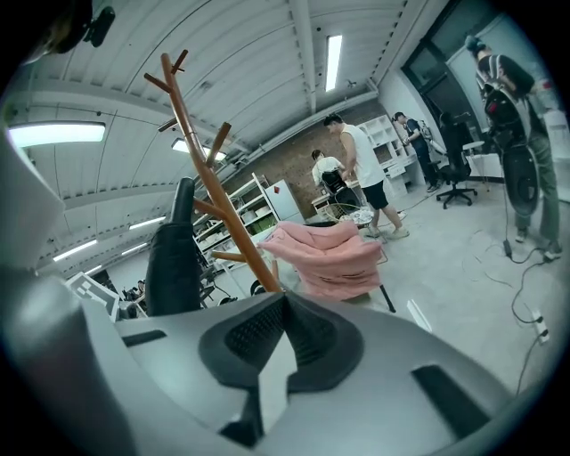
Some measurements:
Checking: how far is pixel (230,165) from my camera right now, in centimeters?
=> Around 301.0 cm.
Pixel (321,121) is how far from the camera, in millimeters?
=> Around 2756 mm.
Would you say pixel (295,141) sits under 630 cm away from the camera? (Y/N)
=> Y.
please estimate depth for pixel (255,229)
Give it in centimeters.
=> Around 344.0 cm.
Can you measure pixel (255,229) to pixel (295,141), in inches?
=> Around 97.5 in.
